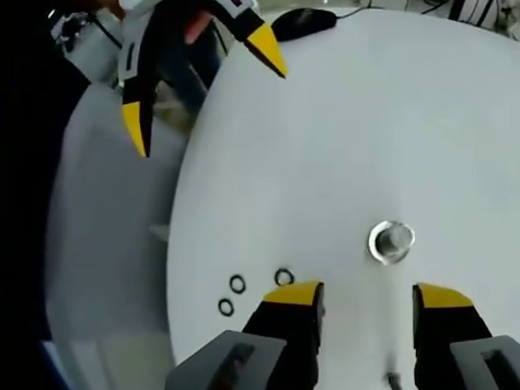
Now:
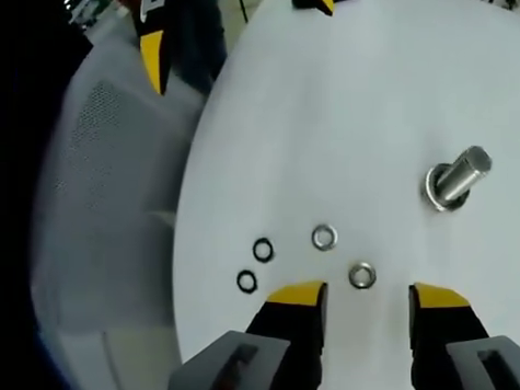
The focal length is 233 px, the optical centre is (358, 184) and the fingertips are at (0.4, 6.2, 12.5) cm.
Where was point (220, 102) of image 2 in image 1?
[201, 141]
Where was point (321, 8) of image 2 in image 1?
[275, 70]
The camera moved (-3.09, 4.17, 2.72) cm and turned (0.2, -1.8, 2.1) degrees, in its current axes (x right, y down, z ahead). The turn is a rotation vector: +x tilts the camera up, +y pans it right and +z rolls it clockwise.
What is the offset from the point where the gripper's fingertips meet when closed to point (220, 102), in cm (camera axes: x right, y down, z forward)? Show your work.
Match in image 1: (201, 141)
Lens distortion: too large to triangulate
Depth: about 20.8 cm
Right of the camera: about -14.8 cm
Down from the camera: about -8.9 cm
From the fingertips = (right, down, depth) - fingertips = (-14.8, -8.9, 20.8) - (0.4, 6.2, 12.5) = (-15.2, -15.1, 8.3) cm
Between the fingers? no
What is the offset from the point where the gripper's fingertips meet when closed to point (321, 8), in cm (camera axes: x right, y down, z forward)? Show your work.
Match in image 1: (275, 70)
Lens distortion: too large to triangulate
Depth: about 14.1 cm
Right of the camera: about -2.9 cm
Down from the camera: about -13.7 cm
From the fingertips = (right, down, depth) - fingertips = (-2.9, -13.7, 14.1) - (0.4, 6.2, 12.5) = (-3.3, -19.9, 1.6) cm
Between the fingers? no
